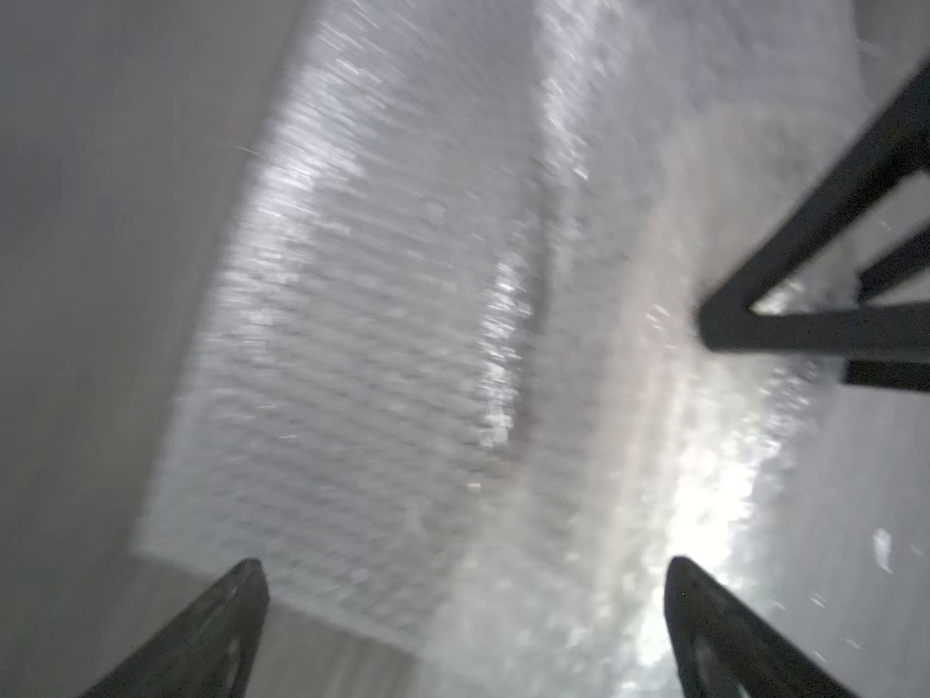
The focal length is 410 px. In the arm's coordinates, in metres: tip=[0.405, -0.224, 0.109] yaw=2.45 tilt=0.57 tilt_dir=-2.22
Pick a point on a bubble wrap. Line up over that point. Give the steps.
Bubble wrap: at (464, 430)
Going straight down, the gripper lands at: (459, 495)
Offset right in the image: about 0.003 m
Offset up in the image: about 0.027 m
Image right, in the arm's axes = (cos(yaw), sin(yaw)) = (cos(2.45), sin(2.45)) = (-0.770, 0.638)
Image up, in the arm's axes = (-sin(yaw), cos(yaw)) = (-0.638, -0.770)
Move = offset right * image right + offset up * image up = 0.003 * (-0.770, 0.638) + 0.027 * (-0.638, -0.770) = (-0.020, -0.019) m
Goal = tip + move = (0.405, -0.224) + (-0.020, -0.019) = (0.385, -0.243) m
Length of the move = sqrt((-0.020)^2 + (-0.019)^2) = 0.028 m
Lined up to begin with (within 0.02 m)? 0.028 >= 0.02, so no
